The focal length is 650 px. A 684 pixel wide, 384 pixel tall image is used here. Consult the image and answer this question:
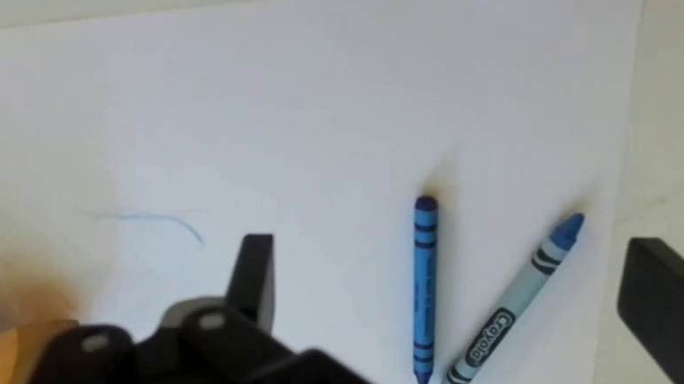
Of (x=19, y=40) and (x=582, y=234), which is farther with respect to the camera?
(x=582, y=234)

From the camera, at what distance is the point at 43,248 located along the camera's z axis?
224mm

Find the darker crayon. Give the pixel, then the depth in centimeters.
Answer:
(424,284), 22.8 centimeters

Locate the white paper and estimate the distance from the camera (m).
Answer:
(301,99), 0.197 m

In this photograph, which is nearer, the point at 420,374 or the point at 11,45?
the point at 11,45

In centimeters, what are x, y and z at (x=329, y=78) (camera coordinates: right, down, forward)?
(-0.4, -3.4, 19.4)

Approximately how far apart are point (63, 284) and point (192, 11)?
0.114m

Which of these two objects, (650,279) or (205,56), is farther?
(205,56)

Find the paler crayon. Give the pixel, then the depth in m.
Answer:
(509,310), 0.236 m

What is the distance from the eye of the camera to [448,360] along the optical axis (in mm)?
253

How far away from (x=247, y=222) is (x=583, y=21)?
122 mm

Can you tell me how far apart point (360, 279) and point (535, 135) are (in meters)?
0.078

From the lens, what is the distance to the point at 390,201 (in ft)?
0.708

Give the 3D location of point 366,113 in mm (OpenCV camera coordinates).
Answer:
(7, -24, 200)

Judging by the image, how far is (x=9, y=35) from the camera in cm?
18.7

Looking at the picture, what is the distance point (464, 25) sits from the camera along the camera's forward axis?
0.613 ft

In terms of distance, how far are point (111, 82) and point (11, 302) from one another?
10.0 cm

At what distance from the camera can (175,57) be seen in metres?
0.190

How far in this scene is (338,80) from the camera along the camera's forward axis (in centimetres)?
19.4

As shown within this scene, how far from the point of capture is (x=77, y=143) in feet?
0.669
